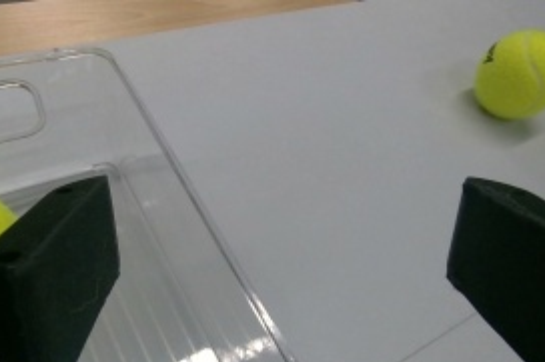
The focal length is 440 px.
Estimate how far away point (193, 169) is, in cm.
26.9
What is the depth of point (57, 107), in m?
0.279
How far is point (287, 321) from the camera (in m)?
0.224
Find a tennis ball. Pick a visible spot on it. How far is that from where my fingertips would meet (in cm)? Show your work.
Where the fingertips would meet: pixel (275, 221), depth ≈ 10.8 cm
Tennis ball: pixel (523, 75), depth ≈ 32.1 cm
Ahead = object depth - fingertip depth = 32.1 - 10.8 = 21.3 cm
Right of the fingertips ≈ 19.4 cm
Down from the fingertips ≈ -11.9 cm
Straight-line distance = sqrt(ahead^2 + right^2 + down^2) = sqrt(21.3^2 + 19.4^2 + (-11.9)^2) = 31.2 cm
